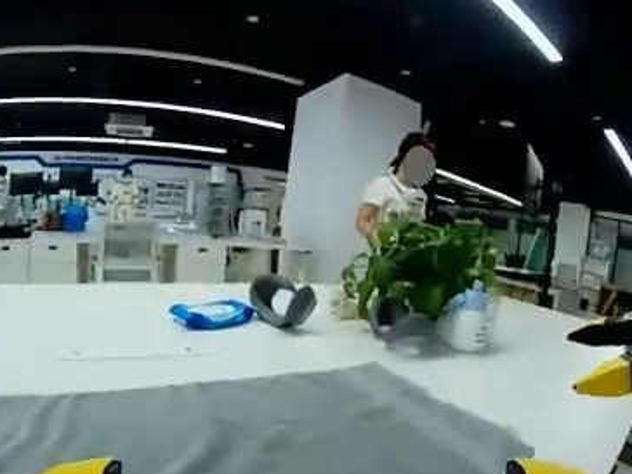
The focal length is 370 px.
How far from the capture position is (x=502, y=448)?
1.151 ft

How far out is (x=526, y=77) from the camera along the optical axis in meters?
2.975

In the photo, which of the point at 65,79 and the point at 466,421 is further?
the point at 65,79

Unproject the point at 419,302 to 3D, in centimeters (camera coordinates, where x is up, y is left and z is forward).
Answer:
(-13.8, -22.2, 75.9)

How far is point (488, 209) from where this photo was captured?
5.522m

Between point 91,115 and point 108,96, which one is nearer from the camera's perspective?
point 108,96

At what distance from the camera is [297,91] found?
15.215 feet

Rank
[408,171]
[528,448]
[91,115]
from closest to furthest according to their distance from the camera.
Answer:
[528,448], [408,171], [91,115]

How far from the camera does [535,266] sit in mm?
1810

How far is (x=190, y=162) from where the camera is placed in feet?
19.975

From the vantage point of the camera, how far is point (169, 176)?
5.953m

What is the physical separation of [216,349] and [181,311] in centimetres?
18.3

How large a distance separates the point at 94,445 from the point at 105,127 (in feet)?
20.949

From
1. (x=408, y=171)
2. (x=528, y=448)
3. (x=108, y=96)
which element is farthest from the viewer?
(x=108, y=96)

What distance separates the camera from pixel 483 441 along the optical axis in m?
0.369

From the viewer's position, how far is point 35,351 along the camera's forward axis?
0.454 m

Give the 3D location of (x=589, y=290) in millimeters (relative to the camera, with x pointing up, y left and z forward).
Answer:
(-804, -5231, 5559)

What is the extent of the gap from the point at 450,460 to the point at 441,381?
0.250 meters

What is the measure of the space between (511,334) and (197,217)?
345.2 cm

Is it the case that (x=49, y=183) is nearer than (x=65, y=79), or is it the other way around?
(x=65, y=79)

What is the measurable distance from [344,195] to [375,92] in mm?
1253

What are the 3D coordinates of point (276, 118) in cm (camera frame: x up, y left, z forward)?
(186.4, 61.1, 555.0)

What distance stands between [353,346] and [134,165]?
605.0 centimetres
